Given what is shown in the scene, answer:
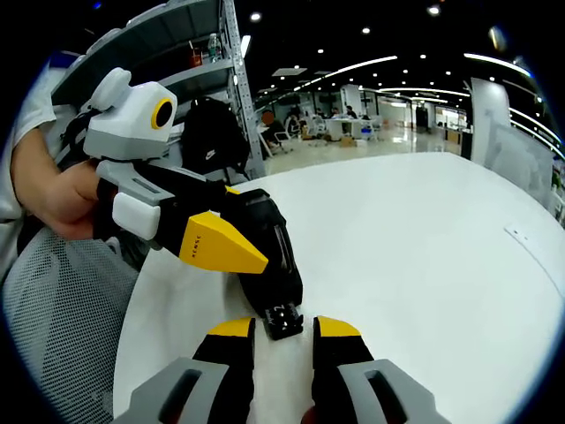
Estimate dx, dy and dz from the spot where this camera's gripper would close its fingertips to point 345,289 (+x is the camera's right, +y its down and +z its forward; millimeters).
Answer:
(53, 0, 38)

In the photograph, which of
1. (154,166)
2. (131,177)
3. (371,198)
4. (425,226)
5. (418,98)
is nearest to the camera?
(131,177)

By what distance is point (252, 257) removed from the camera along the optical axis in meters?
0.108

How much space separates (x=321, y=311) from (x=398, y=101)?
6480 millimetres

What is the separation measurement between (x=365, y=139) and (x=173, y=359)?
4.971 m

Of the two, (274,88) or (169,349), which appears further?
(274,88)

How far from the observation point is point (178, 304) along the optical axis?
17.2 centimetres

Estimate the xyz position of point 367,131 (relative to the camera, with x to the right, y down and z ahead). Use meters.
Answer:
(2.076, -2.350, 3.988)

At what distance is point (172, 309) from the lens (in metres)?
0.165

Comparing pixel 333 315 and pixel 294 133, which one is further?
pixel 294 133

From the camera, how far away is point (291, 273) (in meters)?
0.145

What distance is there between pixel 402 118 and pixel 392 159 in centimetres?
569.6

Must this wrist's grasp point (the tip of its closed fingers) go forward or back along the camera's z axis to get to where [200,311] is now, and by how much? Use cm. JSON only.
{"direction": "forward", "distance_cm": 3.8}

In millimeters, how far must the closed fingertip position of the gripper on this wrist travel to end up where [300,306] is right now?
36

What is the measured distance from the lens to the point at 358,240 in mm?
219

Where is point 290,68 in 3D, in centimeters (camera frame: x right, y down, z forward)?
(12.6, -440.0, 393.8)

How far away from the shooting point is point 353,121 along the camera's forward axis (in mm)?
3970

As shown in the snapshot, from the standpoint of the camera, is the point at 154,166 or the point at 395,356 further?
the point at 154,166

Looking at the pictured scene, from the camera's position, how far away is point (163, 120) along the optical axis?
0.108 metres

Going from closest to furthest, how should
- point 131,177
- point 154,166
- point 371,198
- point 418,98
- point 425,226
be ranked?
point 131,177
point 154,166
point 425,226
point 371,198
point 418,98

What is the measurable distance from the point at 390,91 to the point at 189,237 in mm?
6619

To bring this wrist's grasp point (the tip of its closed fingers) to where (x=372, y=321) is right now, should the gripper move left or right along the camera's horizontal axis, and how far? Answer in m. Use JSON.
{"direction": "right", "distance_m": 0.069}

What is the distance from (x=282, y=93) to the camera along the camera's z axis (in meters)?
4.761

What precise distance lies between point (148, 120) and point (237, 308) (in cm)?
17.9

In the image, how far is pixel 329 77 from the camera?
4.406 metres

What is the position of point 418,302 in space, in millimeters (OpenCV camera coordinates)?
(120, 71, 128)

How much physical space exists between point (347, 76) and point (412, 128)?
2562 mm
